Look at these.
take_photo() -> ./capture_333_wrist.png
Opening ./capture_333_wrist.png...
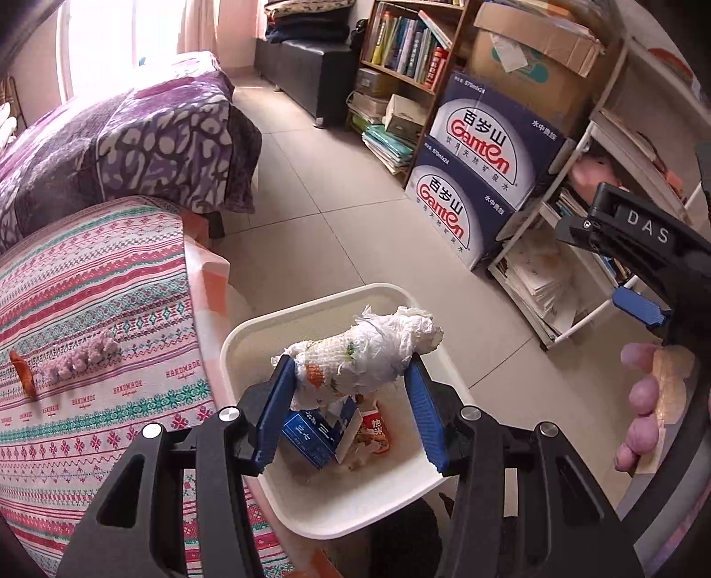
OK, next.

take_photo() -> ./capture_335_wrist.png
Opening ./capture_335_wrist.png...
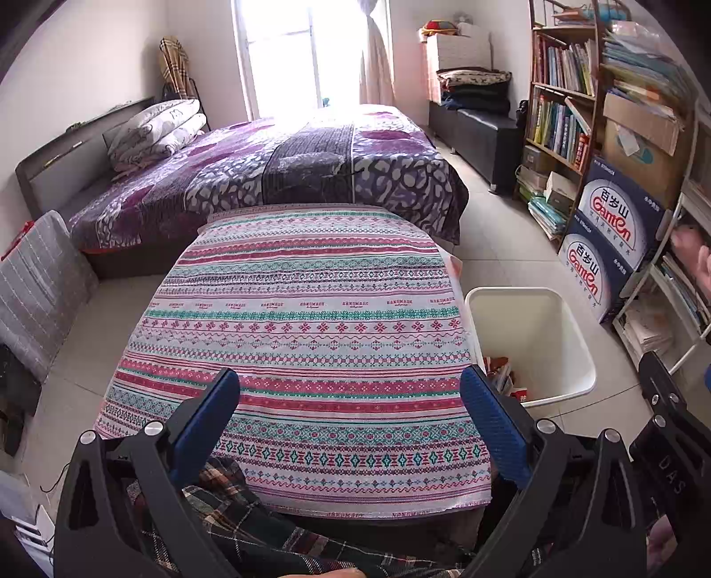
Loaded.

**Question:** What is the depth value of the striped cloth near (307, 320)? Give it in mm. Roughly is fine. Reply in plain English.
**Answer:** Depth: 418mm.

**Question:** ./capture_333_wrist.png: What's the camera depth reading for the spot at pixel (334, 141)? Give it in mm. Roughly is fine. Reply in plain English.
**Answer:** I'd estimate 1019mm.

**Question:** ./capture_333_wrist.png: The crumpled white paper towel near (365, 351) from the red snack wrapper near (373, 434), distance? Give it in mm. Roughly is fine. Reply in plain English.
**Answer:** Somewhere around 356mm.

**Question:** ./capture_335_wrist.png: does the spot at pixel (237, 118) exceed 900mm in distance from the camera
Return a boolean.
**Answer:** True

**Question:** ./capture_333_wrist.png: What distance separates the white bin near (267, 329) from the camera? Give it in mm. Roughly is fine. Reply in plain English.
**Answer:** I'd say 267mm.

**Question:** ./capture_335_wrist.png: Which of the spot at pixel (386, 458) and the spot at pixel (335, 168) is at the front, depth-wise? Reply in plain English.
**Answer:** The spot at pixel (386, 458) is in front.

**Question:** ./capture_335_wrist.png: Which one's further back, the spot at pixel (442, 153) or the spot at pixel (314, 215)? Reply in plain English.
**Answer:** The spot at pixel (442, 153) is more distant.

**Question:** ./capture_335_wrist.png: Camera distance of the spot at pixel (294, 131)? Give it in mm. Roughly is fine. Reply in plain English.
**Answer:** Approximately 1074mm.

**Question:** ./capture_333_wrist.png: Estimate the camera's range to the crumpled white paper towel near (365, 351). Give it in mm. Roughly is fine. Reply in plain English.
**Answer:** Looks like 118mm.

